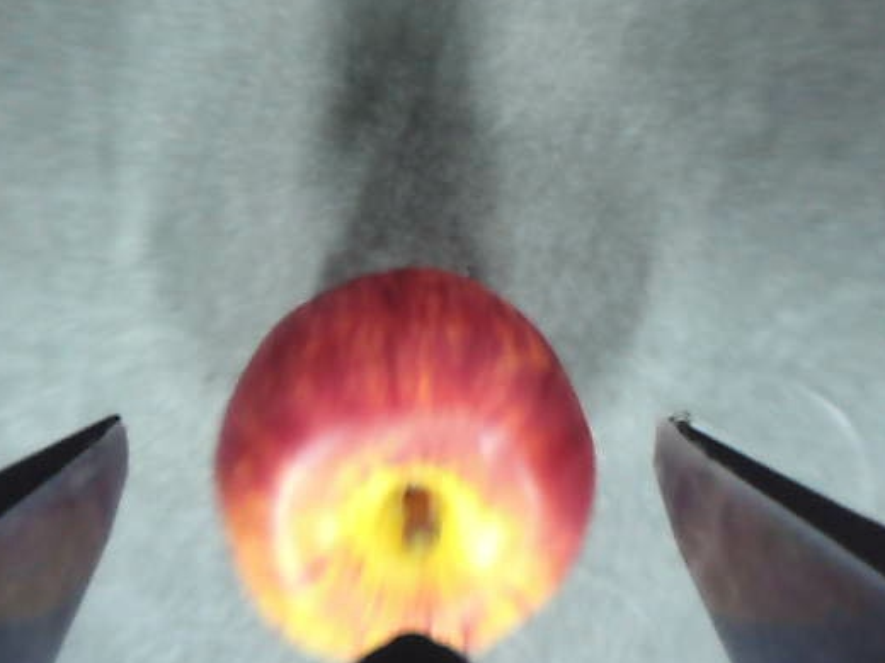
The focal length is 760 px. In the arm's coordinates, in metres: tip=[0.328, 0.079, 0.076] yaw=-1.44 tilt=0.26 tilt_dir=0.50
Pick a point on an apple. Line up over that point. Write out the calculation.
Apple: at (405, 461)
Spot straight below the gripper: (400, 436)
Offset right in the image ≈ 0.002 m
Offset up in the image ≈ 0.000 m
Image right, in the arm's axes = (cos(yaw), sin(yaw)) = (cos(-1.44), sin(-1.44)) = (0.130, -0.991)
Image up, in the arm's axes = (-sin(yaw), cos(yaw)) = (0.991, 0.130)
Move = offset right × image right + offset up × image up = 0.002 × (0.130, -0.991) + 0.000 × (0.991, 0.130) = (0.000, -0.002) m
New position = tip + move = (0.328, 0.079) + (0.000, -0.002) = (0.328, 0.077) m
Distance to move = √(0.000² + (-0.002)²) = 0.002 m
Lined up before the move (within 0.02 m)? 0.002 < 0.02, so yes
